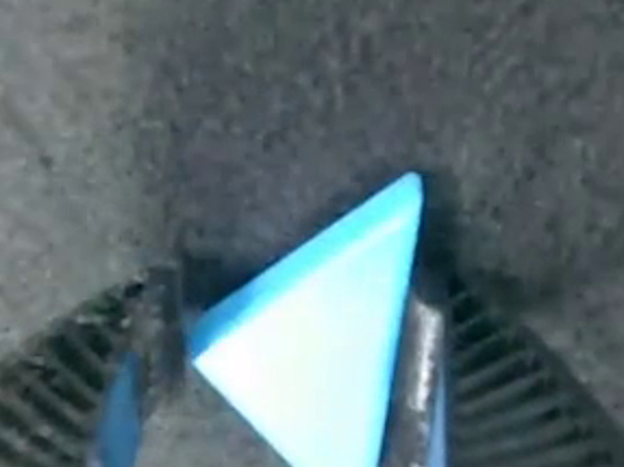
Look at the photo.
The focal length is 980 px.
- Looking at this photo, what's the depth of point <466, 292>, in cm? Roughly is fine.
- Approx. 12 cm.
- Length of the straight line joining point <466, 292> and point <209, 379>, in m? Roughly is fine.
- Approx. 0.03 m.
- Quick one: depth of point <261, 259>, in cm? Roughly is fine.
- Approx. 12 cm.
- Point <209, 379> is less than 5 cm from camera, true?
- No.
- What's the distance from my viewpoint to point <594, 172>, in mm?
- Approx. 110 mm.
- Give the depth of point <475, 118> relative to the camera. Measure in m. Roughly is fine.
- Approx. 0.11 m.
